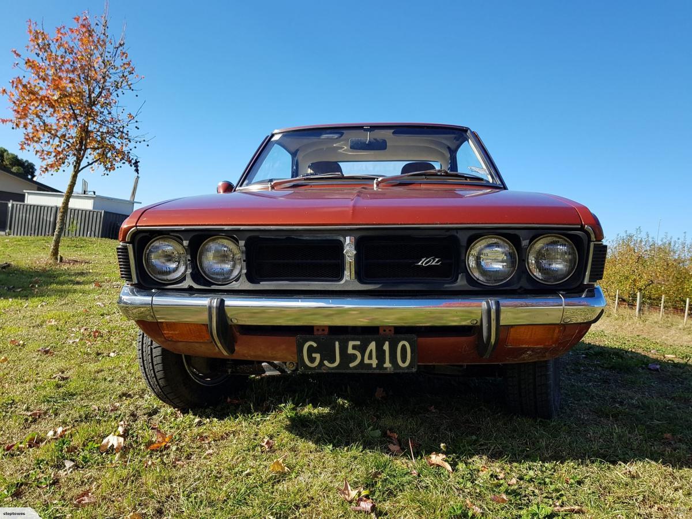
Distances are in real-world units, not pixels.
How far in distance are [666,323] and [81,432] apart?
15.3 metres

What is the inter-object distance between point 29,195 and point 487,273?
88.4 feet

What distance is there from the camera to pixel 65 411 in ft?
8.55

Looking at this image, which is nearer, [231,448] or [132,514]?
[132,514]

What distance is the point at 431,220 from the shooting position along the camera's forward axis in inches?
72.2

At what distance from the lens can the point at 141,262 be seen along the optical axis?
2018 millimetres

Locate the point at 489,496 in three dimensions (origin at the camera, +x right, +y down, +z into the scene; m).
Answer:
(0.58, 0.97, 1.80)

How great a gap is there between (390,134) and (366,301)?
1.94 meters

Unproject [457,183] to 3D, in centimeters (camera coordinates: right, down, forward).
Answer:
(66, -45, 261)

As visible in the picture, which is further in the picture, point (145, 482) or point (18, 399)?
point (18, 399)

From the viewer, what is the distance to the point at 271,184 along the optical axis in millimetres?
2803

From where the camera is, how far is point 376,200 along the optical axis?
198 cm

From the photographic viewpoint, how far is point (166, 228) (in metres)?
1.95

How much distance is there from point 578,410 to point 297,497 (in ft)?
6.06

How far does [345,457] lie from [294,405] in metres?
0.64

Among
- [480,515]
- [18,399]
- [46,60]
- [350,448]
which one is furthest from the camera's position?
[46,60]

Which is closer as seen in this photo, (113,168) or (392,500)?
(392,500)

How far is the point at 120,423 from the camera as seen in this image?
2.43 meters

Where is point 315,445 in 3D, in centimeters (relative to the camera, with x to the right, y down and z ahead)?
(-15, 92, 218)

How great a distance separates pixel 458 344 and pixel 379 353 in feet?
1.12

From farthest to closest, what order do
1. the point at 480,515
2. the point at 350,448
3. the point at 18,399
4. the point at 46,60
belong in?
the point at 46,60 → the point at 18,399 → the point at 350,448 → the point at 480,515

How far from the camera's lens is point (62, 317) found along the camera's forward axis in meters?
5.03

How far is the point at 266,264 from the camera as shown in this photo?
200cm
